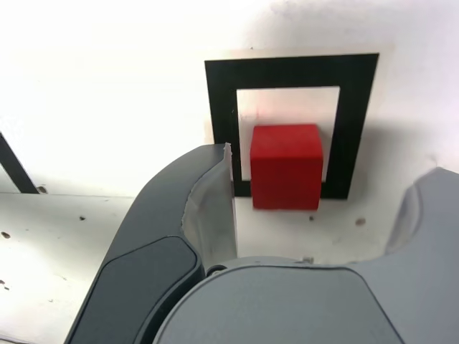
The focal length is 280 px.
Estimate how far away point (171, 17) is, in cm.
15.3
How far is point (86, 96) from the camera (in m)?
0.189
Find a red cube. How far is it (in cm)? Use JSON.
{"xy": [285, 152], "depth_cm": 15.4}
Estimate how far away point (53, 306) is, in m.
0.392
